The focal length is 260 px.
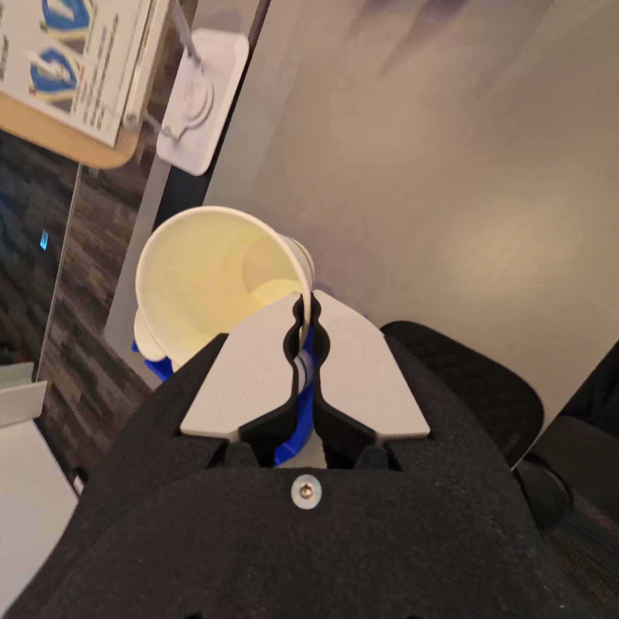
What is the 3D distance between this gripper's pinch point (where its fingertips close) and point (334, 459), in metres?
0.300

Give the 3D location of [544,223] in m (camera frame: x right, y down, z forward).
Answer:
(0.237, -0.086, 0.261)

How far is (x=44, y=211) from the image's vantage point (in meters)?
2.464

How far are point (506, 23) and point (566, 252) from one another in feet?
0.812

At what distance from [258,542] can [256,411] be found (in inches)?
1.11

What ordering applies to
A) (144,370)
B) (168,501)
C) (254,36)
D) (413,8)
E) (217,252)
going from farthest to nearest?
1. (144,370)
2. (254,36)
3. (413,8)
4. (217,252)
5. (168,501)

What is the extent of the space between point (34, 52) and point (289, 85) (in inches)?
11.58

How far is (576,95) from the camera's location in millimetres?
249

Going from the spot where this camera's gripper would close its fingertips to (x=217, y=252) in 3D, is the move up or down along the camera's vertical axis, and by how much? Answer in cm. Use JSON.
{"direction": "up", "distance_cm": 2.5}

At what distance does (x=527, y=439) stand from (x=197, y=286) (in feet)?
1.087

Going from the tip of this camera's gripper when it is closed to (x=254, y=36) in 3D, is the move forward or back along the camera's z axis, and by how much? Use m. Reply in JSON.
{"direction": "forward", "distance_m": 0.277}

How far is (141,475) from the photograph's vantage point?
5.5 centimetres

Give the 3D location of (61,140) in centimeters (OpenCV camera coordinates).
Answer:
(-30.6, -20.8, 31.9)

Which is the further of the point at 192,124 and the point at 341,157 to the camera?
the point at 192,124

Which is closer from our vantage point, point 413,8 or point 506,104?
point 506,104

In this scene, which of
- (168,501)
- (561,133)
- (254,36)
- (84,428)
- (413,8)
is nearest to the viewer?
(168,501)

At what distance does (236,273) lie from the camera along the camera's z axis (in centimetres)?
16.6

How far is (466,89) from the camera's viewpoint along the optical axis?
0.948 ft

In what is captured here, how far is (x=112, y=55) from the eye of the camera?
309 mm

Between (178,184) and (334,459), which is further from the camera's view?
(178,184)

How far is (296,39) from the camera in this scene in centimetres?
38.3

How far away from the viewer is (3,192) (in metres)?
2.935

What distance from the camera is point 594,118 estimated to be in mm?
244

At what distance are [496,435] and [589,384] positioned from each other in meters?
0.179

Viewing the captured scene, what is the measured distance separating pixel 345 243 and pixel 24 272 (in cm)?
386.5

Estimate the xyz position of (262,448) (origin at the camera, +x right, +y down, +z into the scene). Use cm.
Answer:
(-1.3, 3.8, 7.1)

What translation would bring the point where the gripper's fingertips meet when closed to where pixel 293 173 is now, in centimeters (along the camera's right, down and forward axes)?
(-2.3, -19.6, 24.5)
